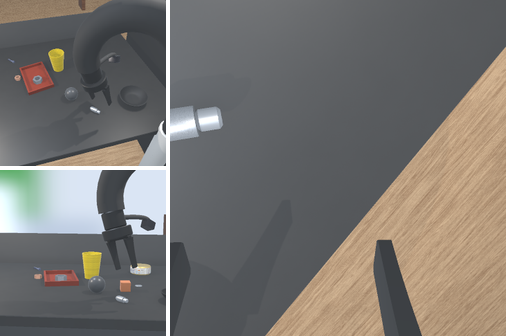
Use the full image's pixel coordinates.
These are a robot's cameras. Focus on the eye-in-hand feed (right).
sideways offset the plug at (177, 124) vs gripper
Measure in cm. 5.8cm left.
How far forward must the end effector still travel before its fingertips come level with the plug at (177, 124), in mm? 84mm.
